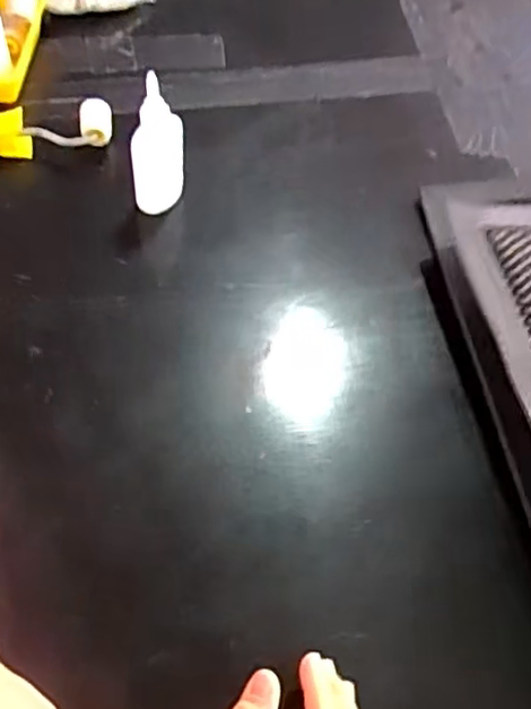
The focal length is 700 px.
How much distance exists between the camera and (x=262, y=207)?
583 mm

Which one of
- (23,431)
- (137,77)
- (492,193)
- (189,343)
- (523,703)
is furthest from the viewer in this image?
(137,77)

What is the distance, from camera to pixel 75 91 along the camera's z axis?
642 millimetres

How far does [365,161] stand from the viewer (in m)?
0.604

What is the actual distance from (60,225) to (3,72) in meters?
0.184

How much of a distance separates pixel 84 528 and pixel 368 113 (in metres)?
0.429

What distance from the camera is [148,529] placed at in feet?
1.498

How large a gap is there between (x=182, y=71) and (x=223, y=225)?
0.611 ft

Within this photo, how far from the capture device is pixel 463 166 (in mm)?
613

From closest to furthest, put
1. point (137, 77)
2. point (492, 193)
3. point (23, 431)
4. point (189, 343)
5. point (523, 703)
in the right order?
1. point (523, 703)
2. point (23, 431)
3. point (189, 343)
4. point (492, 193)
5. point (137, 77)

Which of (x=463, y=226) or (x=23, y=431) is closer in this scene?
(x=23, y=431)

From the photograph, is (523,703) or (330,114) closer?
(523,703)

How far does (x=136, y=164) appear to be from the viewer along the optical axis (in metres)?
0.541

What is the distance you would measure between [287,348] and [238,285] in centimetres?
6.7

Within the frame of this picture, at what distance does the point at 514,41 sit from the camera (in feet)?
2.316

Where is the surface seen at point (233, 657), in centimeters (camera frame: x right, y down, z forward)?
(-2.0, 18.5, 42.5)

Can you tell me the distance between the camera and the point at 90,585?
1.450ft

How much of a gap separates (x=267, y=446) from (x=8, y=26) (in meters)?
0.455

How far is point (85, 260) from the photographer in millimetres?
550

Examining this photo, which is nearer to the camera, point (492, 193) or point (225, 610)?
point (225, 610)

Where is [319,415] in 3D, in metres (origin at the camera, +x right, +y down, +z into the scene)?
(0.037, 0.044, 0.506)

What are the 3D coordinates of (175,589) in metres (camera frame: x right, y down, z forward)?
(-0.057, 0.149, 0.439)

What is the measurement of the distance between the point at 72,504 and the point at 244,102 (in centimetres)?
39.9
